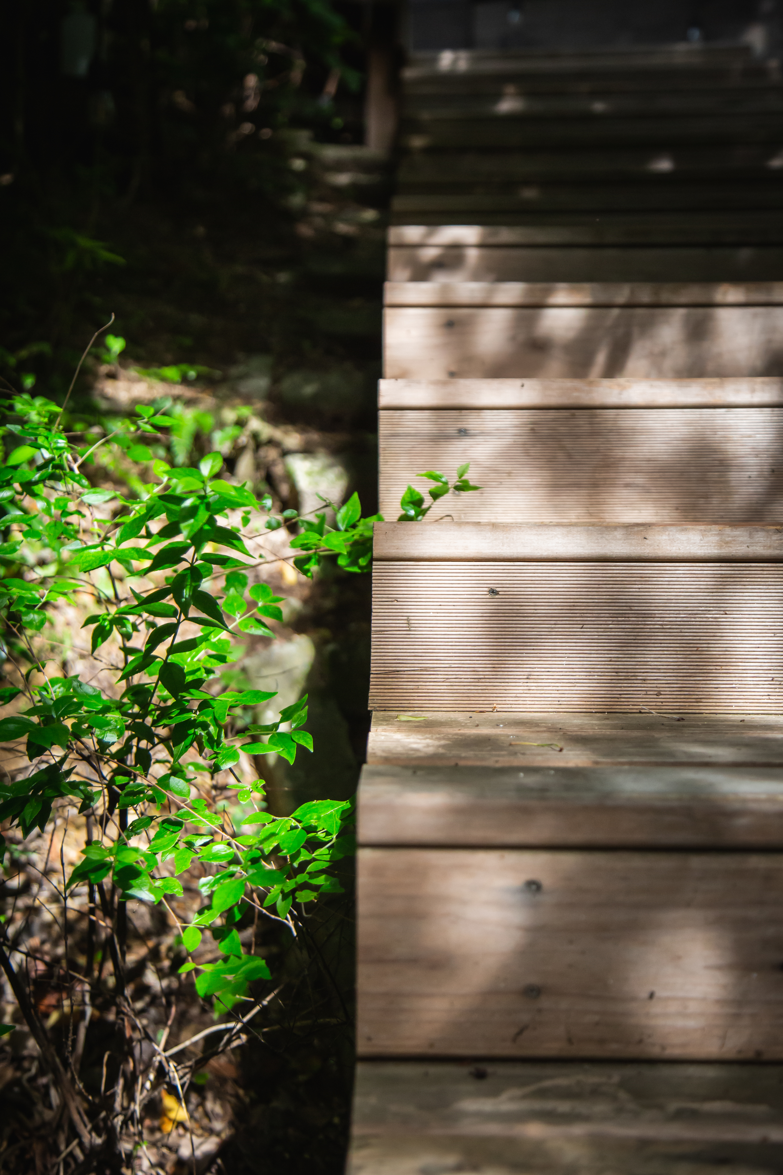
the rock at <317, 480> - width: 13.0 cm
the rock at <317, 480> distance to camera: 151.4 cm
